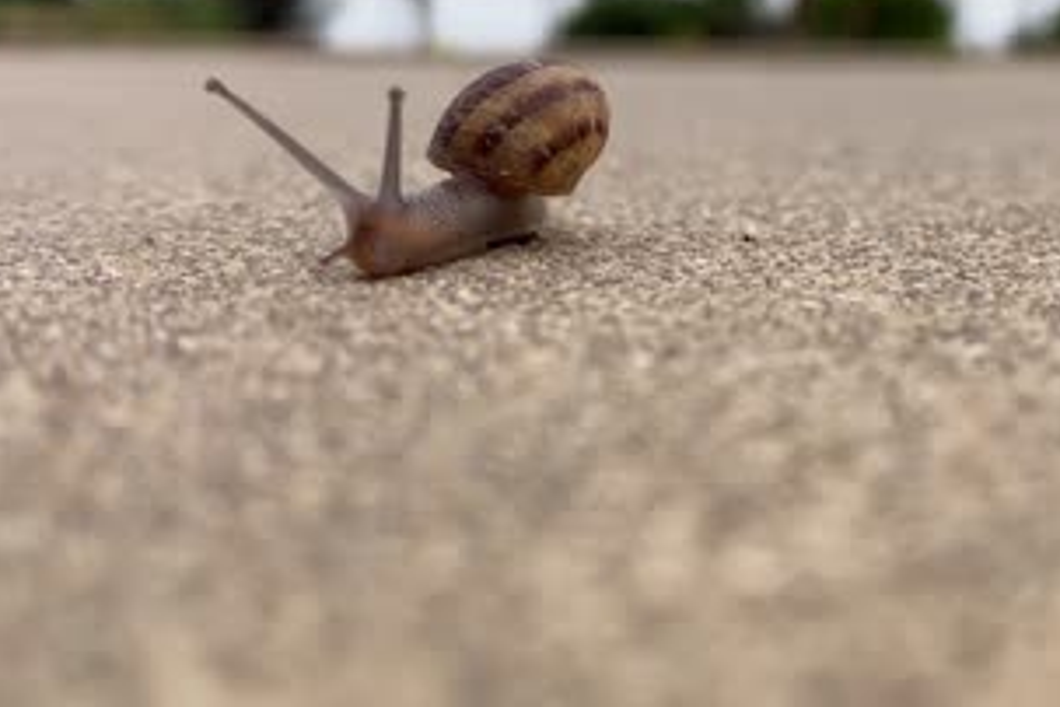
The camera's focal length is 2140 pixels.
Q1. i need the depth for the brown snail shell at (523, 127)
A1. 11.9 in

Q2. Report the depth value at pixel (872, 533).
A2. 11.2 in

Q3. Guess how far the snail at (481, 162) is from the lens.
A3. 11.9 in

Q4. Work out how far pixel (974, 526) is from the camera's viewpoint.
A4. 11.2 in

